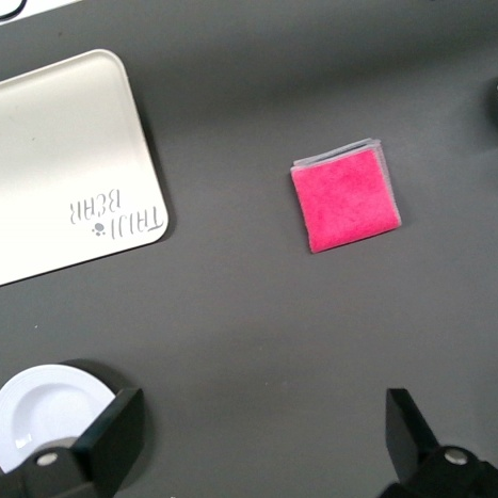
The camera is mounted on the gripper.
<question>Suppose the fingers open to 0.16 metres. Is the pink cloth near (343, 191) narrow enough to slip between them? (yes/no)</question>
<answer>Yes</answer>
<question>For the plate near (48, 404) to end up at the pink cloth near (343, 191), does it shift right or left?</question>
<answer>right</answer>
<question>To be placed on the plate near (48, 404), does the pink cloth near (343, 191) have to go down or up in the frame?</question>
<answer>down</answer>
